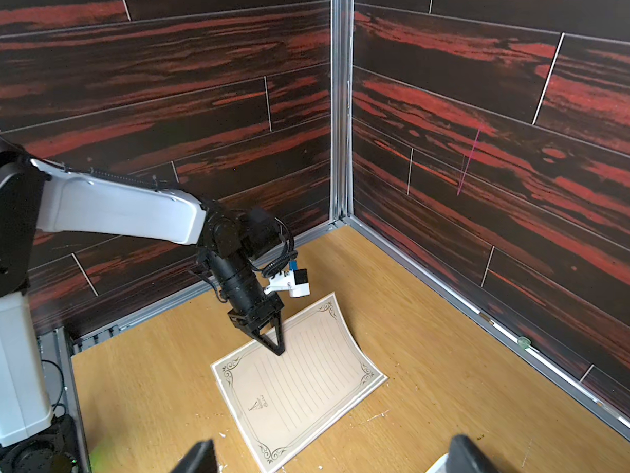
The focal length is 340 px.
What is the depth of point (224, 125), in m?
0.723
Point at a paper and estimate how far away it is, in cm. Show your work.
Location: (287, 394)
Edges: (236, 423), (359, 349)
Span in pixels = sqrt((359 - 236)^2 + (423 - 349)^2) = 144 px
True span: about 25.4 cm
Depth = focal length * true span / span in pixels = 340 * 25.4 / 144 = 60.0 cm
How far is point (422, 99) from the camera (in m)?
0.668
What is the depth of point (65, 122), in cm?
56.1
